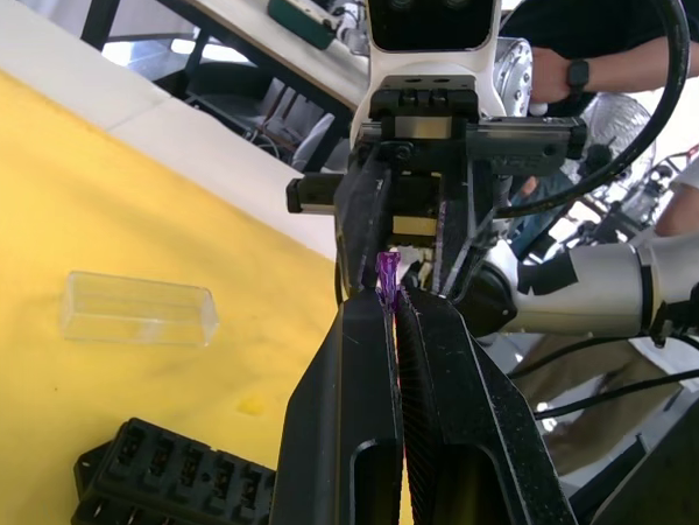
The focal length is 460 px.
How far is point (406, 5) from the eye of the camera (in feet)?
0.51

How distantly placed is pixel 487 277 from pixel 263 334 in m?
0.17

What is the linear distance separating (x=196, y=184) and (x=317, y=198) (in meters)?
0.31

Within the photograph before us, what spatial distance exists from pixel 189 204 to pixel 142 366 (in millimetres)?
205

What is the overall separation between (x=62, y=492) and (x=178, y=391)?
0.261 feet

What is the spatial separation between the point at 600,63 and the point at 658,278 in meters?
0.74

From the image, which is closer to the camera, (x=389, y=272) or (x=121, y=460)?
(x=389, y=272)

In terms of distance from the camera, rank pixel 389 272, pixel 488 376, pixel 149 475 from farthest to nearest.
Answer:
pixel 149 475 → pixel 389 272 → pixel 488 376

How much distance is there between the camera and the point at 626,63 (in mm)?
885

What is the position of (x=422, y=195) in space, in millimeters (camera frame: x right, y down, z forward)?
(25, -23, 158)

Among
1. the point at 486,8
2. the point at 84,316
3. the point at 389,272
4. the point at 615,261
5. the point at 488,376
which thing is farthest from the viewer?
the point at 615,261

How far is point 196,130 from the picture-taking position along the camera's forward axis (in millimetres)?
613

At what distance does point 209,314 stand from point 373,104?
8.02 inches

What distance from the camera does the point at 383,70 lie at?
0.18m

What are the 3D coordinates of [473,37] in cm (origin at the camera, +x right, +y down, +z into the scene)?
(4.3, -7.8, 15.9)

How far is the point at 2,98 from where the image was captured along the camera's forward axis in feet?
1.34

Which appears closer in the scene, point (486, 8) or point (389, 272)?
point (389, 272)

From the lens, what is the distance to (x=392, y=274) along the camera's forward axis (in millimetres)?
97

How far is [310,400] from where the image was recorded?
0.212 feet

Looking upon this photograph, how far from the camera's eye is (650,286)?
0.32 metres

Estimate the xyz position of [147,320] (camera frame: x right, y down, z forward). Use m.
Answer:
(-0.129, 0.037, 0.292)

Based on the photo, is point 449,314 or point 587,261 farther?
point 587,261

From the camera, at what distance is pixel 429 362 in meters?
0.07
